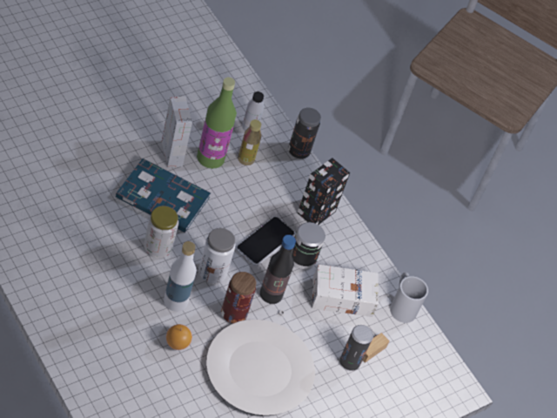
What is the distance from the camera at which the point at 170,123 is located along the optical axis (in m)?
3.60

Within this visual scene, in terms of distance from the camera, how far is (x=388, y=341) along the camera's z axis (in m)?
3.42

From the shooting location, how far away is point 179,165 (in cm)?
366.8

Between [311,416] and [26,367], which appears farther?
[26,367]

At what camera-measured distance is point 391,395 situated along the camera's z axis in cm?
336.9

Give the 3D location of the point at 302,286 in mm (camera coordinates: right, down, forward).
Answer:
(60, 195, 3516)

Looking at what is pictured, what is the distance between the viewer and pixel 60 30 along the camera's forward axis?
3.89 meters

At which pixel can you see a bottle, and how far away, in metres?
(250, 143), 3.650 metres

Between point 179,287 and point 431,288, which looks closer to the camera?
point 179,287

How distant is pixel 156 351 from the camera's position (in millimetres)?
3318

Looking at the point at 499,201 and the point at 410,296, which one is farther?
the point at 499,201

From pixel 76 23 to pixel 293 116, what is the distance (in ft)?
4.46

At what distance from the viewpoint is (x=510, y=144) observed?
5.24 m

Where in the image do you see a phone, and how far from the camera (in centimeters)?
[265,240], 357.0 centimeters

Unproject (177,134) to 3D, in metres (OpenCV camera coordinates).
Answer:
(-0.259, -0.190, 3.562)

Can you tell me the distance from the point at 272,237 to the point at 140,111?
1.718 feet

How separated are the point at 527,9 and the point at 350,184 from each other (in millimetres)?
867

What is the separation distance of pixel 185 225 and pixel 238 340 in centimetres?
35.2

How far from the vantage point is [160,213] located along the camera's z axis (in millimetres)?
3404
